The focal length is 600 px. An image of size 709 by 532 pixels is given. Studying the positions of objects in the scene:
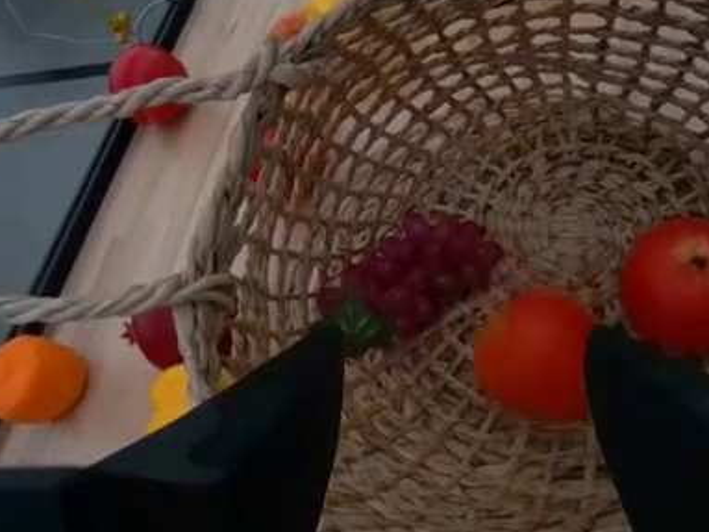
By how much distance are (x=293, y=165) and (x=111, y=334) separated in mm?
306

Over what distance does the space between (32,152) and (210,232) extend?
7.931 ft

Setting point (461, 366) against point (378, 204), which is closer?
point (461, 366)

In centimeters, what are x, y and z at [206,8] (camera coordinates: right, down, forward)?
(-18.6, -32.8, 77.6)

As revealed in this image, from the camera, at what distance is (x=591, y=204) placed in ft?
1.337

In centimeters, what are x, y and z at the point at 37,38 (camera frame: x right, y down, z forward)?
(-144.2, -104.7, 287.6)

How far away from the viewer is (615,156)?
0.420m

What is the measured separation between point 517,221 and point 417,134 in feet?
0.332

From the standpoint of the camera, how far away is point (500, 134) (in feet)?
1.535

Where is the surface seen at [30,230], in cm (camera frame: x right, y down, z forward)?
(-109.0, -12.1, 214.6)

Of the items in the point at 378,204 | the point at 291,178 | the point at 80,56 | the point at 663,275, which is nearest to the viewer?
the point at 663,275

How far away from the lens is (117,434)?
0.524 m

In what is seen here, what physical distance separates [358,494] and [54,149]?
7.747 ft

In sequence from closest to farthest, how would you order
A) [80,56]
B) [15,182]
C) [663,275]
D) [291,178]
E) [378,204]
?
1. [663,275]
2. [291,178]
3. [378,204]
4. [15,182]
5. [80,56]

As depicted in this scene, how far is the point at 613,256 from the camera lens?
384 mm

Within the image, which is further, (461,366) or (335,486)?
(461,366)

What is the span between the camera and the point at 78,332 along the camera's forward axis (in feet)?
1.967

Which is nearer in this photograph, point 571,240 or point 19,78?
point 571,240

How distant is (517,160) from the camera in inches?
17.76

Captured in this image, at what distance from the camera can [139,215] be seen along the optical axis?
64.1 centimetres

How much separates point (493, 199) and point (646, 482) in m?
0.379

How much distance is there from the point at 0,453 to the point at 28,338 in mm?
111

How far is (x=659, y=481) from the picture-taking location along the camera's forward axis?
0.078 metres
